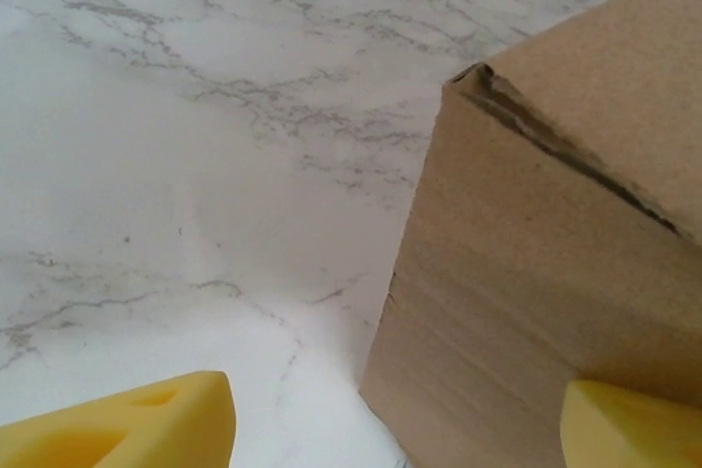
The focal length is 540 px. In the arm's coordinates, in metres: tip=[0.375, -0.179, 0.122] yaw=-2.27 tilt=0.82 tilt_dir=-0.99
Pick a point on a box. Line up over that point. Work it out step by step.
Box: pixel (620, 221)
Where the gripper would land: (313, 389)
Gap right in the image ≈ 0.016 m
Gap up in the image ≈ 0.024 m
Image right, in the arm's axes = (cos(yaw), sin(yaw)) = (cos(-2.27), sin(-2.27)) = (-0.644, -0.765)
Image up, in the arm's axes = (-sin(yaw), cos(yaw)) = (0.765, -0.644)
Move = gap right · image right + gap up · image up = 0.016 · (-0.644, -0.765) + 0.024 · (0.765, -0.644) = (0.008, -0.028) m
Goal = tip + move = (0.375, -0.179) + (0.008, -0.028) = (0.383, -0.207) m
Length of the move = √(0.008² + (-0.028)²) = 0.029 m
Already lined up (within 0.02 m)? 0.029 ≥ 0.02, so no
